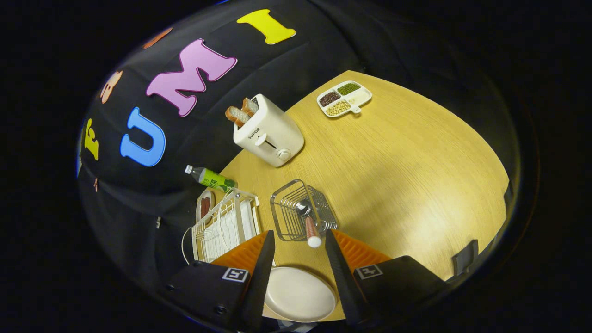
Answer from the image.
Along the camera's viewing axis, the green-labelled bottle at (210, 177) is 16.9 inches out.
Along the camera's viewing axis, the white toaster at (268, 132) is 12.4 inches out.
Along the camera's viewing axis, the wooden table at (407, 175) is 8.4 inches out.
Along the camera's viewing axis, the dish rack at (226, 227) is 17.1 inches out.
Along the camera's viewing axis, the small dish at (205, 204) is 23.5 inches out.
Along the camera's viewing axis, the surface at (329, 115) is 15.1 inches out.
